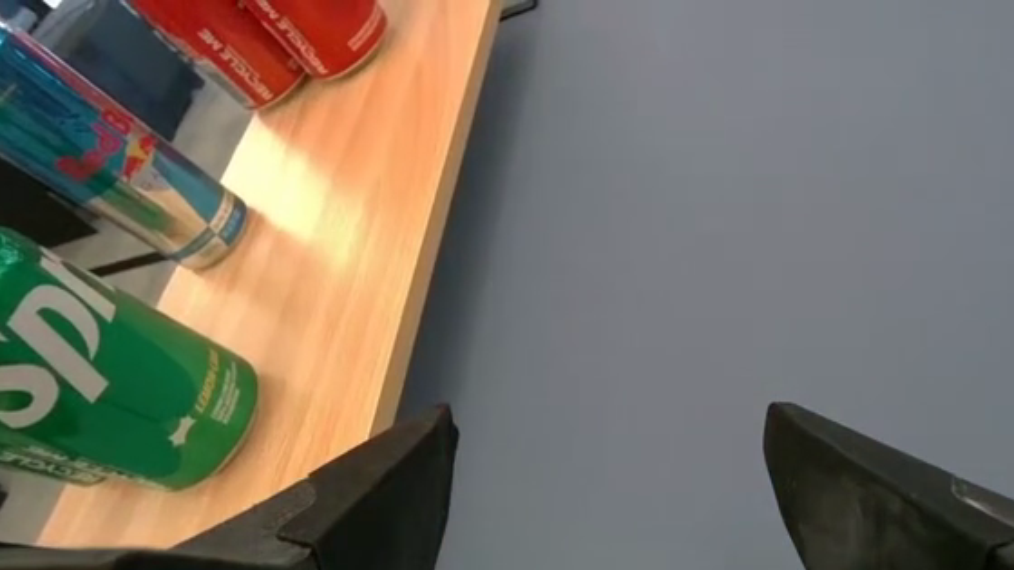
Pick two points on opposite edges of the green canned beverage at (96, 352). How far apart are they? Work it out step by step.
Actual size ≈ 6.4 cm
Edge pixels: (38, 458), (128, 295)
Size in the image = √((128 - 38)² + (458 - 295)²) = 186 px
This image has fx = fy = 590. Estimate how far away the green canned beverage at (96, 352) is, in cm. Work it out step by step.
Depth = focal length · actual size / size in the image = 590 · 6.4 / 186 = 20.3 cm
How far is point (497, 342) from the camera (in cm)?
28.4
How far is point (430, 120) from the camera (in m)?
0.32
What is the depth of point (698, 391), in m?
0.23
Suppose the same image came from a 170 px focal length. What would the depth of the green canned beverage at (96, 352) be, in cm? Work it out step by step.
Depth = focal length · actual size / size in the image = 170 · 6.4 / 186 = 5.8 cm
